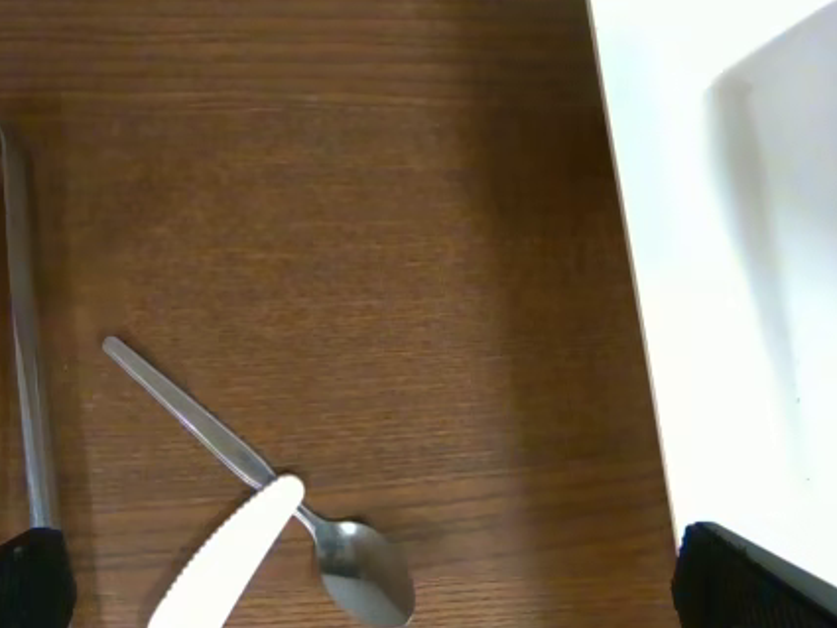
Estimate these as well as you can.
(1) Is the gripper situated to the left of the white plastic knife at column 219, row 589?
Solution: No.
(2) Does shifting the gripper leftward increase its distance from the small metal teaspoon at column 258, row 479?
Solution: No.
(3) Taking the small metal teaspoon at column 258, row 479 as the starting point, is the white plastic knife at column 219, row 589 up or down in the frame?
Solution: Down.
